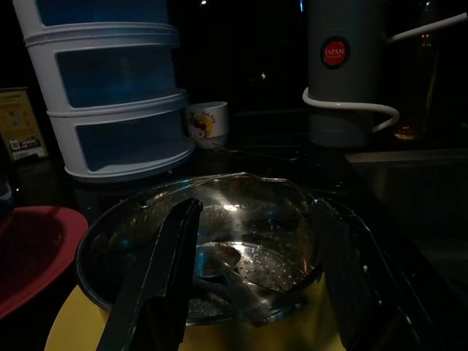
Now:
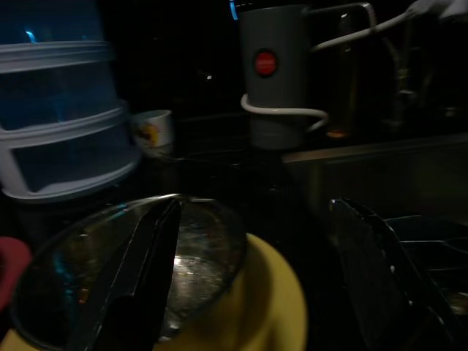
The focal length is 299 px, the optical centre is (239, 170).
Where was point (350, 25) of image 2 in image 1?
[433, 13]
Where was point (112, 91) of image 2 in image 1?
[172, 79]
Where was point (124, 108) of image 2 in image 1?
[183, 95]
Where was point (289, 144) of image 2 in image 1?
[352, 143]
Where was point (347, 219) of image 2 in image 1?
on the gripper
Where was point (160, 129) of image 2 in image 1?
[216, 119]
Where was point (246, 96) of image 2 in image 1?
[308, 89]
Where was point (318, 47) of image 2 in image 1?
[396, 37]
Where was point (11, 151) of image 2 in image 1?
[75, 128]
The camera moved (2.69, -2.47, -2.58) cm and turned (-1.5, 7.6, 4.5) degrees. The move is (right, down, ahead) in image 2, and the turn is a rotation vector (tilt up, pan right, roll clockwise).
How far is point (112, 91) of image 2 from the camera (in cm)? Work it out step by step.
Same point in image 1: (172, 79)
Lens distortion: small
Corrected for the turn = (172, 79) rotated by (1.5, -7.6, -4.5) degrees = (120, 74)
Parallax in y = 74 − 91 = -17 px
Pixels from centre = 74 − 170 = -96 px
Depth = (focal length × move down − pixels from centre × move ahead) ÷ parallax = (299 × (-2.47) − (-96) × (-2.58)) ÷ (-17) = (-738.53 − 247.68) ÷ (-17) = -986.21 ÷ (-17) = 58.0 cm
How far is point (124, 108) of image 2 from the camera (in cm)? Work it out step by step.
Same point in image 1: (183, 95)
Lens distortion: small
Corrected for the turn = (183, 95) rotated by (1.5, -7.6, -4.5) degrees = (134, 90)
Parallax in y = 90 − 108 = -18 px
Pixels from centre = 90 − 170 = -80 px
Depth = (focal length × move down − pixels from centre × move ahead) ÷ parallax = (299 × (-2.47) − (-80) × (-2.58)) ÷ (-18) = (-738.53 − 206.4) ÷ (-18) = -944.93 ÷ (-18) = 52.5 cm
